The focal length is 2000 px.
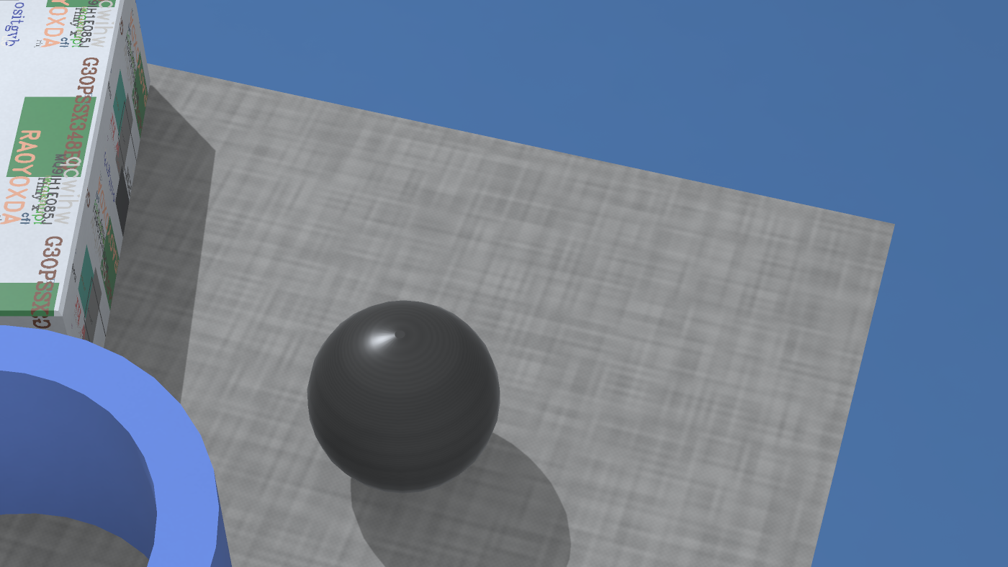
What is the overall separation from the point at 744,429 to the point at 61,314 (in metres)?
0.15

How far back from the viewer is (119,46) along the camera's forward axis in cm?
46.6

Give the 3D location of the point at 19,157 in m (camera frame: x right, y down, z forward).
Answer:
(-0.105, -0.027, 0.435)

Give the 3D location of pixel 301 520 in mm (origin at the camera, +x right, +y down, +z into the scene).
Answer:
(-42, 50, 418)

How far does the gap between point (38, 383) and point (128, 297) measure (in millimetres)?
77

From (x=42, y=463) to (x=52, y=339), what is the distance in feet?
0.10

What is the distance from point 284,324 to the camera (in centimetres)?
45.3

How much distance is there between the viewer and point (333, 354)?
0.40m

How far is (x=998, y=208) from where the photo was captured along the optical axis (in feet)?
4.54

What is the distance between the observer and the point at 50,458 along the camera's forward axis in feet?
1.32

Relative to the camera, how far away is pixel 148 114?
0.50m

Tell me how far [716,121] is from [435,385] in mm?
1068

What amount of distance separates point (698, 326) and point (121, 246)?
135 millimetres

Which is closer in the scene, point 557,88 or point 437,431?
point 437,431

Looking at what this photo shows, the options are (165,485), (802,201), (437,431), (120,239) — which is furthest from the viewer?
(802,201)

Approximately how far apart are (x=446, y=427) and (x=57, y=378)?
76 millimetres

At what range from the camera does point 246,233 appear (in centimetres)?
47.2

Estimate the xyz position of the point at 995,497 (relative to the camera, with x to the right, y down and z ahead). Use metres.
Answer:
(0.300, 0.131, 1.223)

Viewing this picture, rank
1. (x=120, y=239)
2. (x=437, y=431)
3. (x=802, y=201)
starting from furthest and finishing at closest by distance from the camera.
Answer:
(x=802, y=201), (x=120, y=239), (x=437, y=431)

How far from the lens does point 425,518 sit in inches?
16.45

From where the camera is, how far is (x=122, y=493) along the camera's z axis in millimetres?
399

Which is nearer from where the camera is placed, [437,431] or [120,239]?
[437,431]
